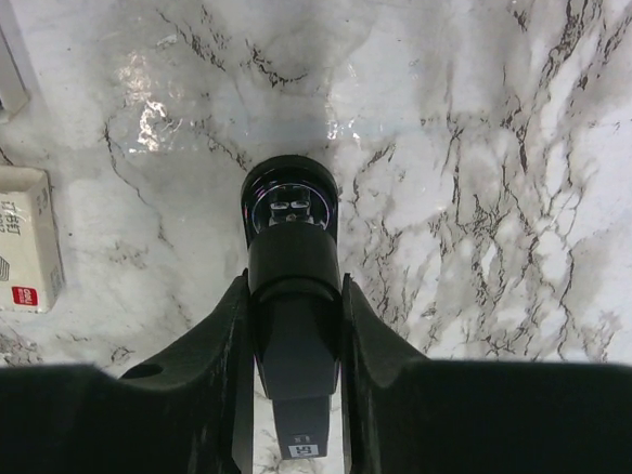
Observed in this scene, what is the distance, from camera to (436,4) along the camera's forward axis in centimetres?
13.1

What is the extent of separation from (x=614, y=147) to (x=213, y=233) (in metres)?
0.165

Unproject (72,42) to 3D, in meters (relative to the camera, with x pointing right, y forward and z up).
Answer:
(-0.074, 0.127, 0.059)

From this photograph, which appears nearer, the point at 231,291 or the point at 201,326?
the point at 201,326

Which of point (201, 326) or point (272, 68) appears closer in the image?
point (201, 326)

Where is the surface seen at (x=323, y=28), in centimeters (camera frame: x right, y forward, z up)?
(0.2, 13.2, 6.6)

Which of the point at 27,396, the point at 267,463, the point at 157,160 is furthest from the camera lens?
the point at 267,463

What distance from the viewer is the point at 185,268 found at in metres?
0.180

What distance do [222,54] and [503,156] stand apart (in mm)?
111

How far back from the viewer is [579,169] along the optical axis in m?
0.172

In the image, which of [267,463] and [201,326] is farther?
[267,463]

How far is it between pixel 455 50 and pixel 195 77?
0.283 ft

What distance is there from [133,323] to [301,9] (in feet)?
0.492

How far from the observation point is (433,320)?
0.214 metres

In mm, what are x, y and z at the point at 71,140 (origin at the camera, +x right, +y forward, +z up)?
(-83, 144, 33)

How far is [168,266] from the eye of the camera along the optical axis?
0.585ft

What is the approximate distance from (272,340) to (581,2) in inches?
5.72

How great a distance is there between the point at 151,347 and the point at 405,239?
0.131m

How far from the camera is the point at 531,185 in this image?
6.85 inches

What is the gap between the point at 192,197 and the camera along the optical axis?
161mm

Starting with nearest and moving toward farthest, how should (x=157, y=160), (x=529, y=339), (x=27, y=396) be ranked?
(x=27, y=396) → (x=157, y=160) → (x=529, y=339)

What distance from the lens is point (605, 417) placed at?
31 mm

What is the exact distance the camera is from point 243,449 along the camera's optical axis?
3.72 inches
